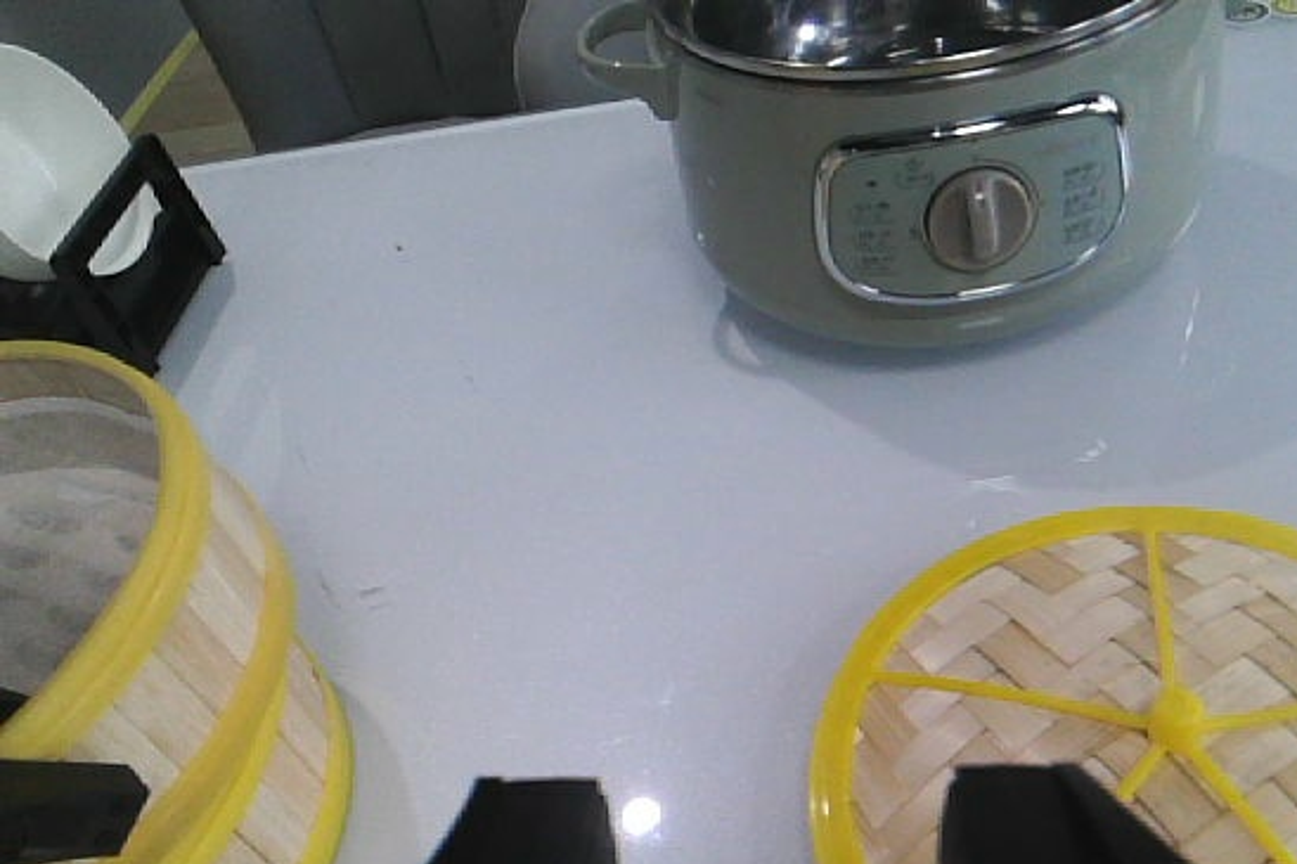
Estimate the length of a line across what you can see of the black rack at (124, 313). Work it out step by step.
True span ≈ 7.6 cm
Edges: (71, 230), (171, 328)
Span in the image = √((171 - 71)² + (328 - 230)²) = 140 px
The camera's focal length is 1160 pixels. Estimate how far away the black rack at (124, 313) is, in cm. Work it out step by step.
Depth = focal length · true span / span in the image = 1160 · 7.6 / 140 = 63.0 cm
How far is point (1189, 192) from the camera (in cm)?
50.0
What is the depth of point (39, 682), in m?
0.394
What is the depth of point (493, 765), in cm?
42.3
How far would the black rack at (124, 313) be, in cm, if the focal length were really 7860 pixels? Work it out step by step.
Depth = focal length · true span / span in the image = 7860 · 7.6 / 140 = 426.7 cm
